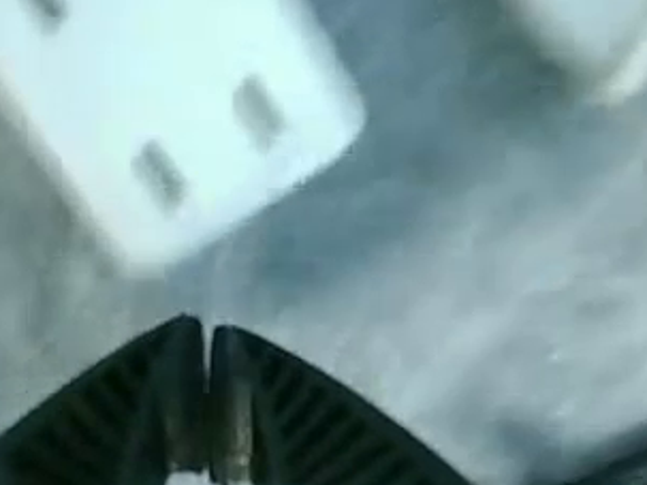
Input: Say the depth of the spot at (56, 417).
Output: 4.1 in
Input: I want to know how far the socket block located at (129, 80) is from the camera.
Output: 4.1 in
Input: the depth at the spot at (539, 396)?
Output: 5.7 in
